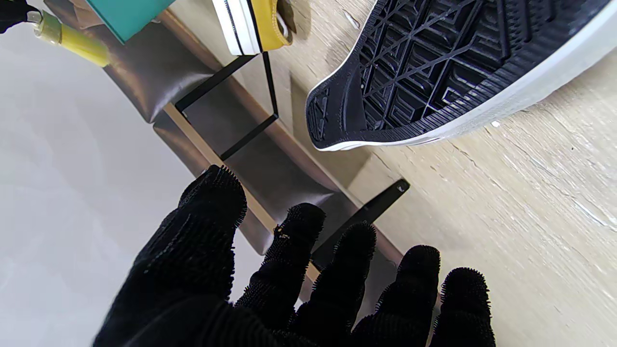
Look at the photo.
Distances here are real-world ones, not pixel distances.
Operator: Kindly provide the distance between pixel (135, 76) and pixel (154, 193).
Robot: 25.3 centimeters
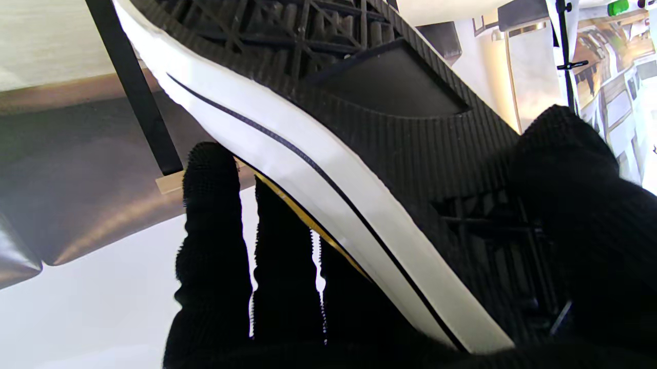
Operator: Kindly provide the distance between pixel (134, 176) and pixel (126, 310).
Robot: 19.2 centimeters
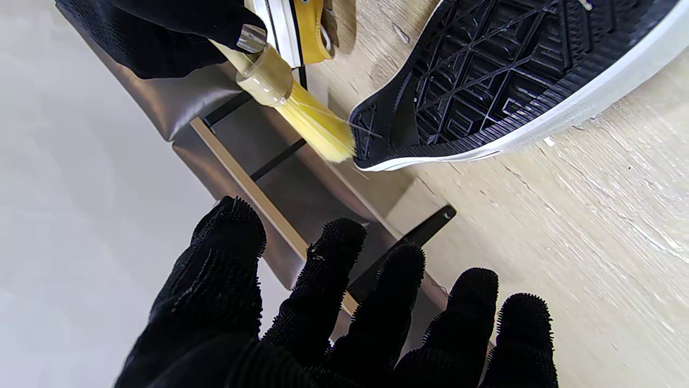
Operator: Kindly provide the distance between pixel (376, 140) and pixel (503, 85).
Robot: 11.3 centimeters
